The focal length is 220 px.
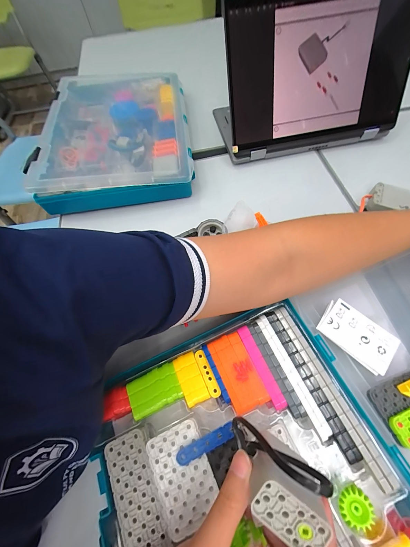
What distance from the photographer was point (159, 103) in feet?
1.486

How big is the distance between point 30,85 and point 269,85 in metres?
2.219

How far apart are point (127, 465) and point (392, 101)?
0.617 meters

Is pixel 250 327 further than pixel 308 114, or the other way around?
pixel 308 114

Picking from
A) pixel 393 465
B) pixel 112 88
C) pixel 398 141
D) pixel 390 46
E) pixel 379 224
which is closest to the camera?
pixel 393 465

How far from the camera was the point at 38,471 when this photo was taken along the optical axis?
179mm

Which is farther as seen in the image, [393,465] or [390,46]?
[390,46]

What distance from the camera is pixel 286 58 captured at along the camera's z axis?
314 millimetres

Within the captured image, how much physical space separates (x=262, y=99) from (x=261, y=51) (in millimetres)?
53

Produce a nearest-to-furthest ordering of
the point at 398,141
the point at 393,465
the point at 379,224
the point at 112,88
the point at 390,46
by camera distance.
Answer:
the point at 393,465
the point at 379,224
the point at 390,46
the point at 398,141
the point at 112,88

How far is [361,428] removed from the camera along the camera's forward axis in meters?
0.206

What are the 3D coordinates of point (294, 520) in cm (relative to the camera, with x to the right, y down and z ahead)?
(5.2, 14.5, 13.1)

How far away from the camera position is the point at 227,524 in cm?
14.1

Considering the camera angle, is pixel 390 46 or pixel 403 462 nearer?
pixel 403 462

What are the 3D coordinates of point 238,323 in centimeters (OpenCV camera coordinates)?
(3.8, 5.8, 25.9)

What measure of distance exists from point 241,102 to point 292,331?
33.8cm

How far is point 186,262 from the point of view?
0.176 metres

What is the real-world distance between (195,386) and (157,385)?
0.040 metres

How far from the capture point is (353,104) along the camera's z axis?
36.3 cm

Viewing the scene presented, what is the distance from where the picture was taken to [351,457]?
0.659ft

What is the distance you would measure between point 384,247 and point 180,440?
288mm

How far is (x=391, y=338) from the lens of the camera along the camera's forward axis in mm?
249

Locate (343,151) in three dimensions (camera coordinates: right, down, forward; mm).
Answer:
(258, -227, 416)
